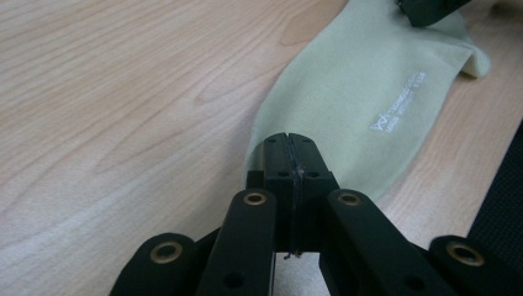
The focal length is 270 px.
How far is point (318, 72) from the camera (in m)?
0.138
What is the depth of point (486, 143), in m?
0.140
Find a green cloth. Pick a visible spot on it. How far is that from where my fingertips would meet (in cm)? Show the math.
Where the fingertips would meet: pixel (284, 166), depth ≈ 11.4 cm
Green cloth: pixel (358, 93), depth ≈ 13.6 cm
Forward = object depth − fingertip depth = 13.6 − 11.4 = 2.2 cm
Right of the fingertips ≈ 4.0 cm
Down from the fingertips ≈ -3.6 cm
Total distance = √(forward² + right² + down²) = √(2.2² + 4.0² + (-3.6)²) = 5.8 cm
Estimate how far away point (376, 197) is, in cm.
11.0
